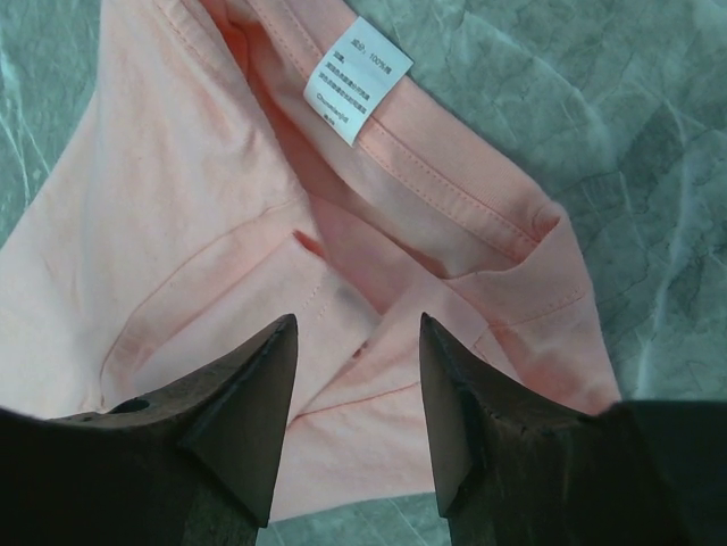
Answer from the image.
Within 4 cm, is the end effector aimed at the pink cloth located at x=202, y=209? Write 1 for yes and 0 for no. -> 0
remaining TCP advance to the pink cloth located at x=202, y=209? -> 54 mm along the approach axis.
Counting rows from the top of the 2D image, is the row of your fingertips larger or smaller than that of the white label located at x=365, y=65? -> The row number is larger for the fingertips.
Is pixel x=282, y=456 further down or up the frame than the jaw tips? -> In the frame, pixel x=282, y=456 appears further down.
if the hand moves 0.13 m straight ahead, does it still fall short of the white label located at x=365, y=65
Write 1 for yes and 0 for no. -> 0
